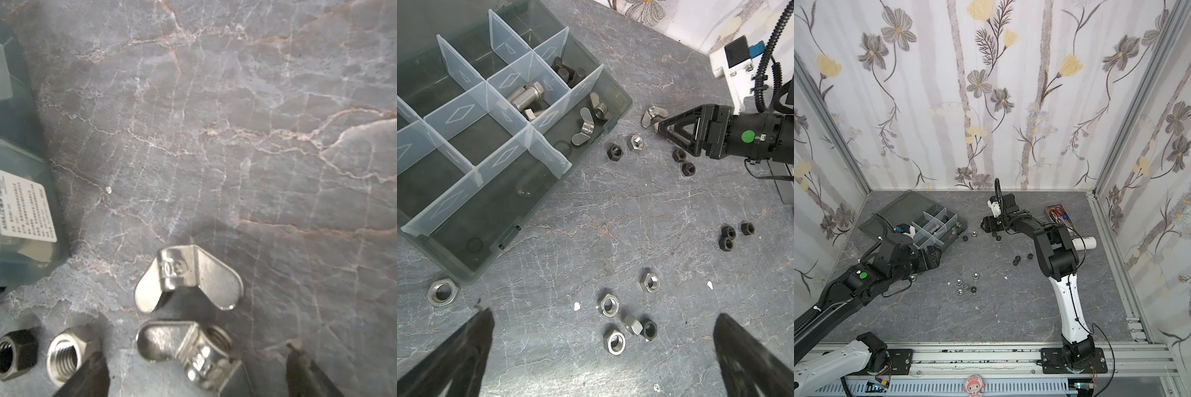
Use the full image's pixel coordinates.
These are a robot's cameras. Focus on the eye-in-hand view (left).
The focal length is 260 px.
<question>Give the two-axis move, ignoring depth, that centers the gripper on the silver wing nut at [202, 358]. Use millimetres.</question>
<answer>right: 4, then up: 1</answer>
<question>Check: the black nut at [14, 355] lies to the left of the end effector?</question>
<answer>Yep</answer>
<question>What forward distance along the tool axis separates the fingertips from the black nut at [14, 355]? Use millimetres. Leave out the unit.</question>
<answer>31</answer>
